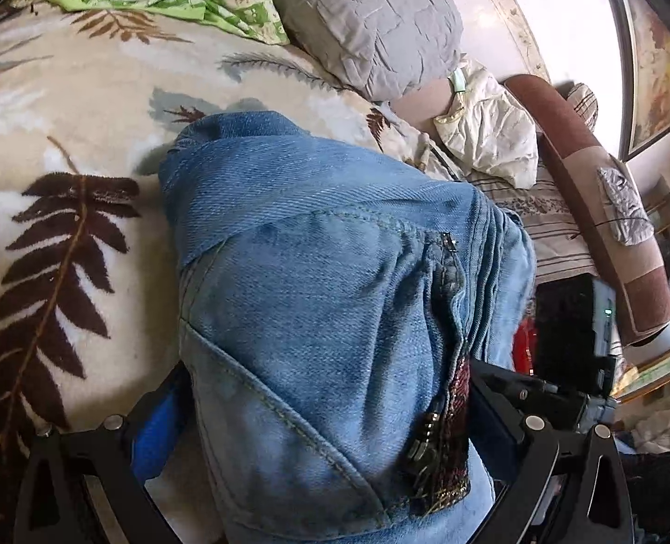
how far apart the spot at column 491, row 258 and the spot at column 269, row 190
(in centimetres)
It's about 11.3 cm.
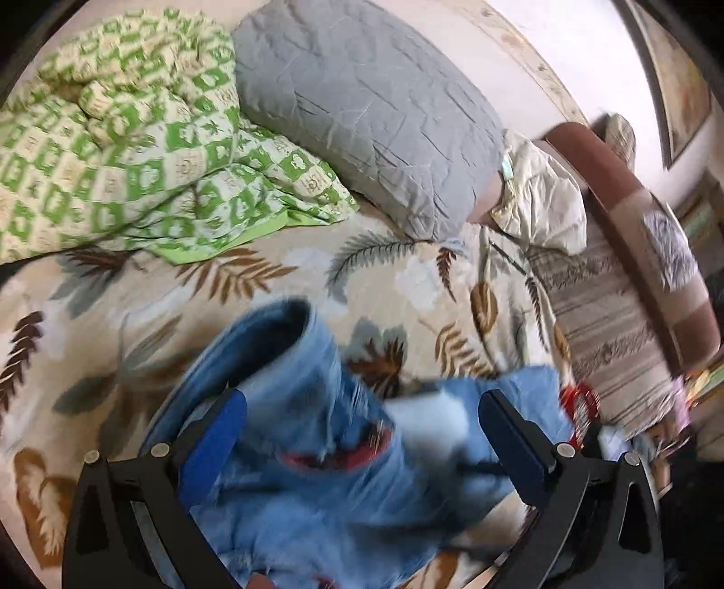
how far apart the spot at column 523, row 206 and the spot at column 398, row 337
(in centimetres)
It's about 61.7 cm.
